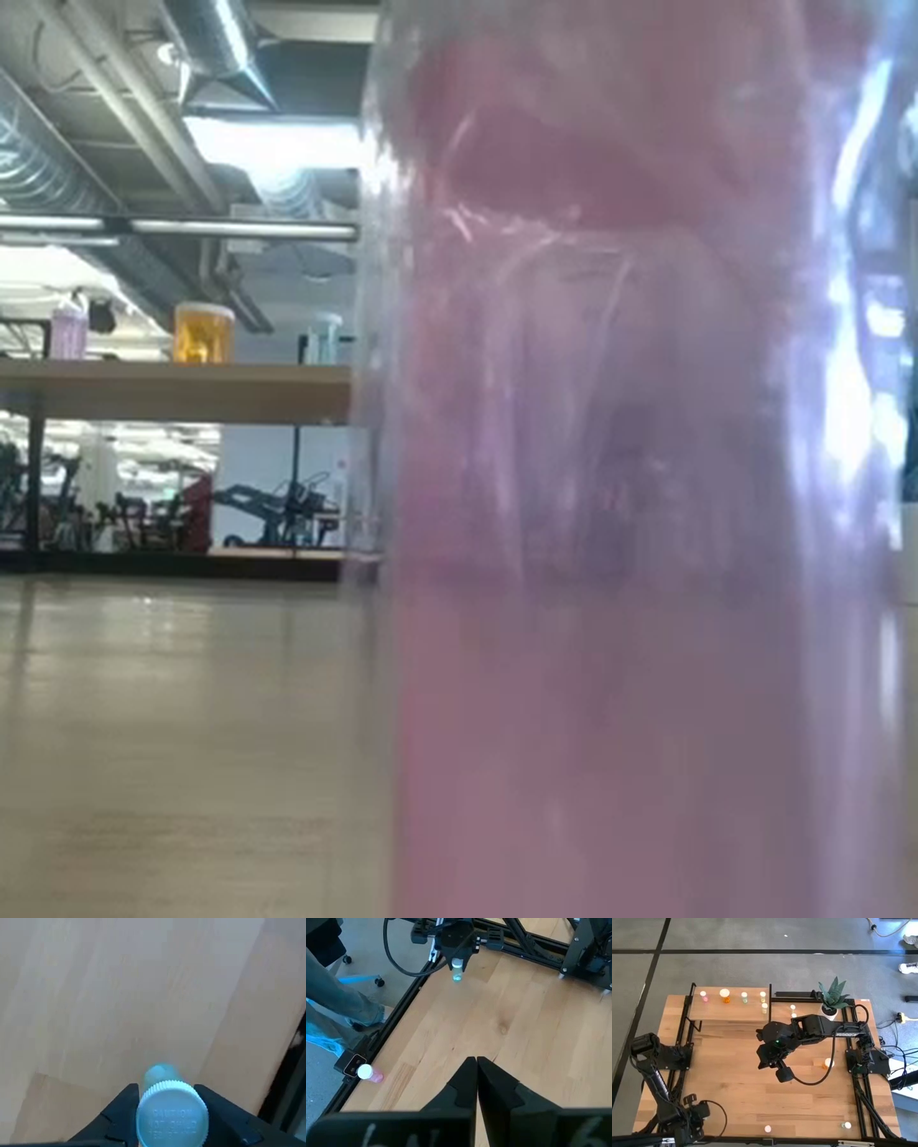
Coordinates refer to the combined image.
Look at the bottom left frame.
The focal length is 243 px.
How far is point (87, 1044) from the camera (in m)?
0.146
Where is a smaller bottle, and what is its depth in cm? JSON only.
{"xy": [161, 1074], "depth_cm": 14.1}
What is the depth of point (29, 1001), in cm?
14.0
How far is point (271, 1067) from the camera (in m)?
0.158
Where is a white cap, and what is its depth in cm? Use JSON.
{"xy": [173, 1121], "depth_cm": 8.1}
